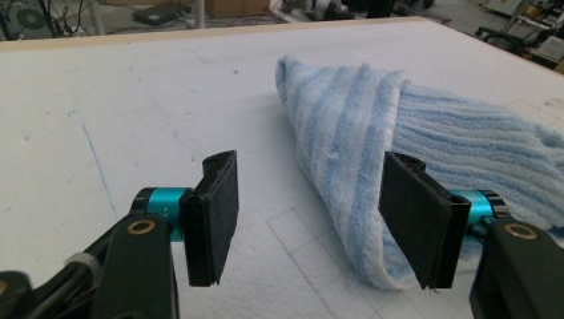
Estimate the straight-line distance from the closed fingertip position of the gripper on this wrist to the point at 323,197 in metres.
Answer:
0.07

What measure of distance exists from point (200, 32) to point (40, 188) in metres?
0.27

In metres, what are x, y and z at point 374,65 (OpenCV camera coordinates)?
(0.120, -0.122, 0.375)

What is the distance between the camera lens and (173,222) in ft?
0.24

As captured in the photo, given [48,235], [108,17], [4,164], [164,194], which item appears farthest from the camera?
[108,17]

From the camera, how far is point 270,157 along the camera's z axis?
21.3 centimetres

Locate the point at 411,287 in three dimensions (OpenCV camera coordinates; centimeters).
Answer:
(6.9, 6.9, 15.4)

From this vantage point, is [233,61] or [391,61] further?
[391,61]

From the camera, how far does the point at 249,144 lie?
22.1 centimetres

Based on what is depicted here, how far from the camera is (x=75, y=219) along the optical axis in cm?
15.2

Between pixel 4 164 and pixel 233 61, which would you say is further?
pixel 233 61

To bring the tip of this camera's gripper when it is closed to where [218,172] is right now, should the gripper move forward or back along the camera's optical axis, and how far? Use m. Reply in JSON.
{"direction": "back", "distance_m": 0.029}

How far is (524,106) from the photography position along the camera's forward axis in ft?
1.18

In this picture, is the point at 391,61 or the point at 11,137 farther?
the point at 391,61

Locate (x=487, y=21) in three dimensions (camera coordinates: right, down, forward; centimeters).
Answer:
(232.9, -156.3, 324.8)

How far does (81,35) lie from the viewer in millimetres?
1526

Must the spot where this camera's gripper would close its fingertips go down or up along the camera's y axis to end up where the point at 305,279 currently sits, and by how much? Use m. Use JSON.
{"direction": "down", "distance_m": 0.055}

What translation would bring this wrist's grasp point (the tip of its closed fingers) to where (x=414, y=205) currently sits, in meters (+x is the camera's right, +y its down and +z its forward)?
(0.029, 0.006, -0.030)

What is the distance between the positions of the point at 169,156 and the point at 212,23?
215.3 centimetres

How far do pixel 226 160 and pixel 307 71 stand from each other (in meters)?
0.17

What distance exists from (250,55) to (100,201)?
0.780ft

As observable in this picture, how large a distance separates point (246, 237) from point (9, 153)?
15.6cm

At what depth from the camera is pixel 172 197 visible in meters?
0.08

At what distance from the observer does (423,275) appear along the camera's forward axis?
0.08 meters

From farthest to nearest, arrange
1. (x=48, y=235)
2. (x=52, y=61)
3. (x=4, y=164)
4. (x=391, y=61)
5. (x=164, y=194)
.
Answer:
(x=391, y=61)
(x=52, y=61)
(x=4, y=164)
(x=48, y=235)
(x=164, y=194)

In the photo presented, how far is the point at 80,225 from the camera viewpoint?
15.0 centimetres
